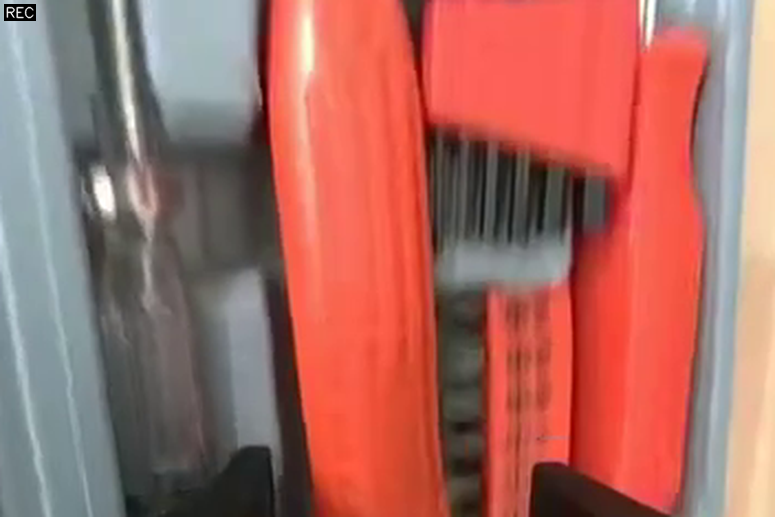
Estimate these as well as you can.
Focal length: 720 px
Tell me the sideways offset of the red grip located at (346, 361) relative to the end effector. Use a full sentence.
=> Centering the tool tip on the red grip located at (346, 361) calls for a sideways translation of 0.8 centimetres to the left.
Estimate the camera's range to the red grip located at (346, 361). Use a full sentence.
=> Along the camera's viewing axis, the red grip located at (346, 361) is 10.2 centimetres out.
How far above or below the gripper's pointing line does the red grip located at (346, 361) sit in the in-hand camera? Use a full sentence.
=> To bring the jaws onto the red grip located at (346, 361) vertically in the wrist view, the gripper should travel 2.1 centimetres up.
